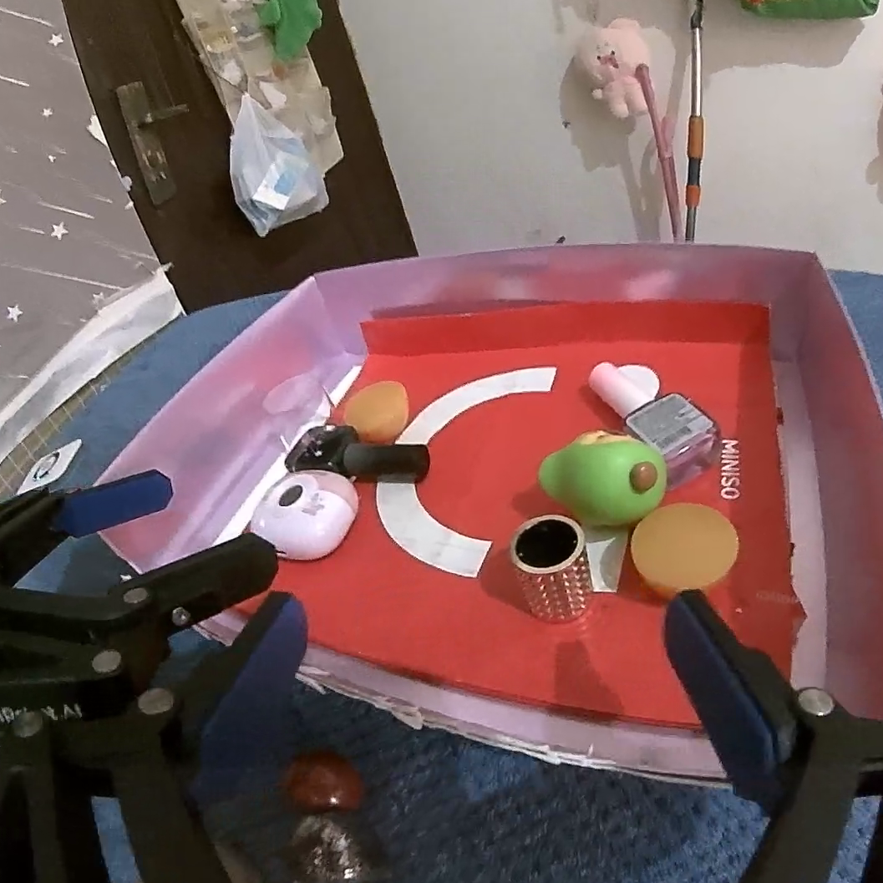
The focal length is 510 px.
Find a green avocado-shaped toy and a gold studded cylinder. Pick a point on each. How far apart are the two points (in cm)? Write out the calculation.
Green avocado-shaped toy: at (609, 479), depth ~ 17.1 cm
Gold studded cylinder: at (545, 547), depth ~ 17.5 cm
Offset in the image plane ~ 3.2 cm
Depth offset = 17.5 - 17.1 = 0.4 cm
Straight-line distance = sqrt(offset in the image plane**2 + depth offset**2) = sqrt(3.2**2 + 0.4**2) = 3.2 cm
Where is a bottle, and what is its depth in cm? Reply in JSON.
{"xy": [670, 423], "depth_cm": 20.4}
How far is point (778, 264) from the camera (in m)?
0.209
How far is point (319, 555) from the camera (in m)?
0.216
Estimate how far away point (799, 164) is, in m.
0.889
